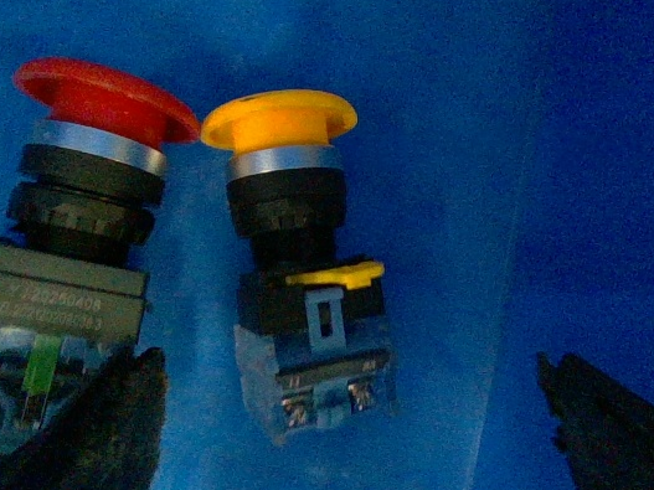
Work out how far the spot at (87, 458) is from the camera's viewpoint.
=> roughly 0.071 m
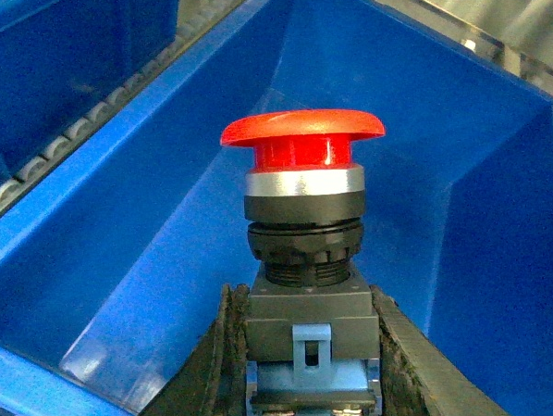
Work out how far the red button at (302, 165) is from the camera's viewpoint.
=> roughly 0.085 m
